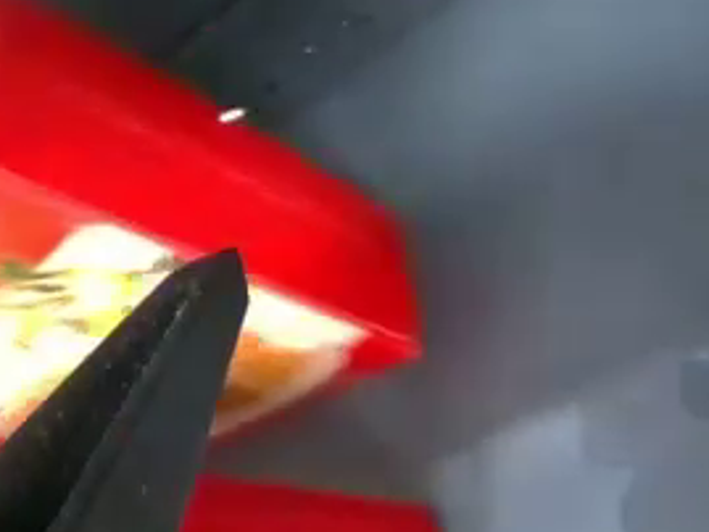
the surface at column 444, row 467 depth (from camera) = 261 millimetres
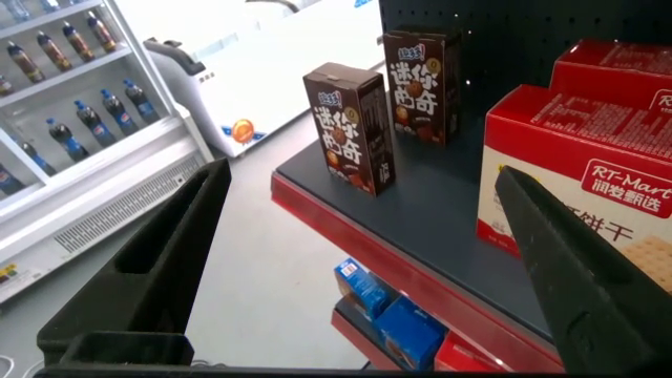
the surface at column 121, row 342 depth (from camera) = 64 millimetres
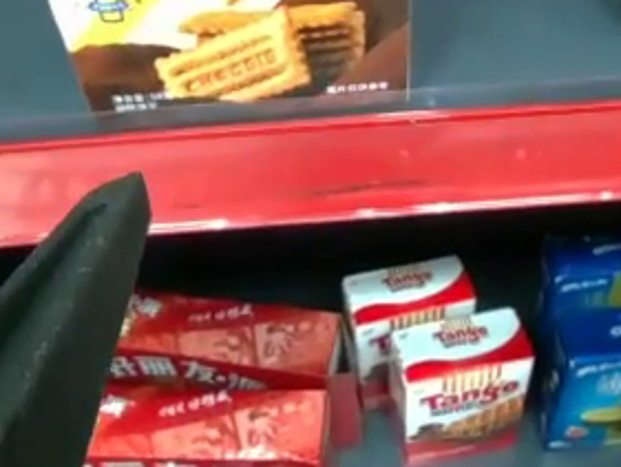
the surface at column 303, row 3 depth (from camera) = 230 millimetres
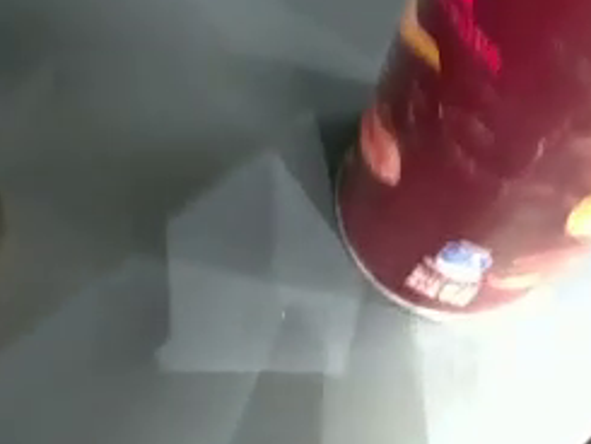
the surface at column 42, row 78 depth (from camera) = 234 millimetres
